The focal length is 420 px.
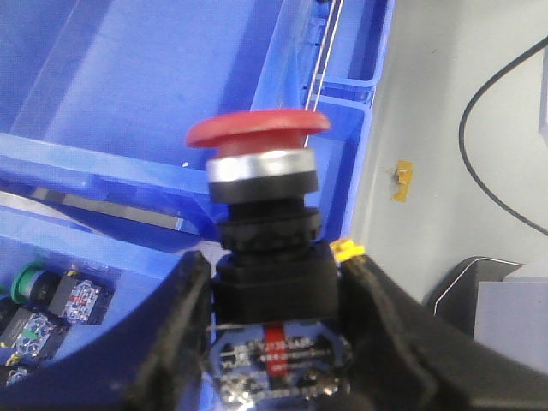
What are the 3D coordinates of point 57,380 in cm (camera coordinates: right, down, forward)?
(-3.2, 2.8, 6.2)

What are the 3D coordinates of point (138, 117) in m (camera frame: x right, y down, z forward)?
(-0.152, -0.076, 0.469)

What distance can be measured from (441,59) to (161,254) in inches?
54.46

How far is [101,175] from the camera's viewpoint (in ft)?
0.876

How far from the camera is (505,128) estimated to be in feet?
4.151

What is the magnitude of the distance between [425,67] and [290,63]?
1.228 metres

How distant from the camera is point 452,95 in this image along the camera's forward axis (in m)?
1.337

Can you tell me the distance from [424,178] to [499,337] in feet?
1.749

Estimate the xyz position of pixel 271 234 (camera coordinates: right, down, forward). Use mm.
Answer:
(-1, 12, 108)

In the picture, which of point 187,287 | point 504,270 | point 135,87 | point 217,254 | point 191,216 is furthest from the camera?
point 504,270

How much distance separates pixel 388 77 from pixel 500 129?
0.378 m

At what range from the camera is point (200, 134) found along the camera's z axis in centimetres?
10.4

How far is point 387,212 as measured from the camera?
48.10 inches

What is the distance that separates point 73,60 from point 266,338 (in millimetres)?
488

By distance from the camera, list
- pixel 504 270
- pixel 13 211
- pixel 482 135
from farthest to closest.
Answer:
pixel 482 135 → pixel 504 270 → pixel 13 211

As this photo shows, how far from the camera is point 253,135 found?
104 mm

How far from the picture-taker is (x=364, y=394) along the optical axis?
101 mm

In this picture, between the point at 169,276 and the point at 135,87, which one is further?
the point at 135,87

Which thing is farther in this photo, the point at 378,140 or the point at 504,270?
the point at 378,140

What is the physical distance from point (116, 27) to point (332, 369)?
1.677 ft

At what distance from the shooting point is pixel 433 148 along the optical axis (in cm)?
127.7

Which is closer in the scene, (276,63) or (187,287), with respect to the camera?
(187,287)

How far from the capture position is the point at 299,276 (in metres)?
0.108
